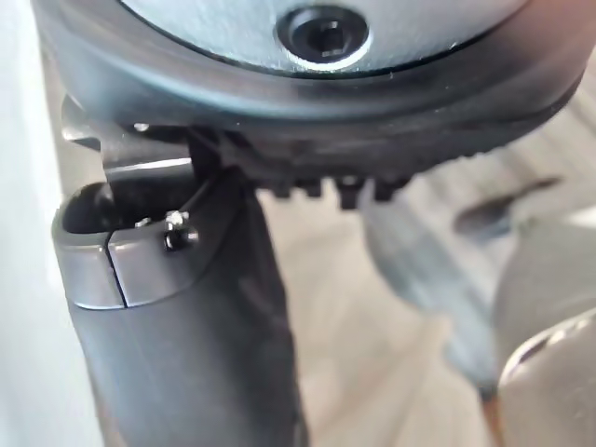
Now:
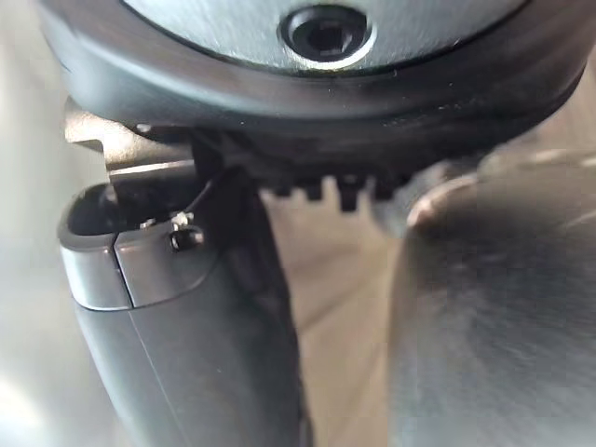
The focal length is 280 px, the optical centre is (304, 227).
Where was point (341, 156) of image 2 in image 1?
on the gripper
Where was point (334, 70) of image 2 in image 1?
moved
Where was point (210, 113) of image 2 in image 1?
on the gripper
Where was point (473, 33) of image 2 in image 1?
on the gripper
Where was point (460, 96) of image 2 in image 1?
on the gripper
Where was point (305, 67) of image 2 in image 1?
moved
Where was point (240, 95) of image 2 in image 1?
moved
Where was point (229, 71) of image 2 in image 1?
moved
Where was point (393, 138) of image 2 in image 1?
on the gripper
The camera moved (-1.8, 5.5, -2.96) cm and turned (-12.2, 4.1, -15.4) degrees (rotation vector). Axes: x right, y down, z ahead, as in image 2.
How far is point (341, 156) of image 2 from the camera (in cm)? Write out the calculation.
Match in image 1: it moves with the camera, so can't triangulate
Estimated depth ≈ 5.7 cm
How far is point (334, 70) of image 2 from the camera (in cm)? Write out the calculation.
Match in image 1: it moved, so can't triangulate
Estimated depth ≈ 3.8 cm
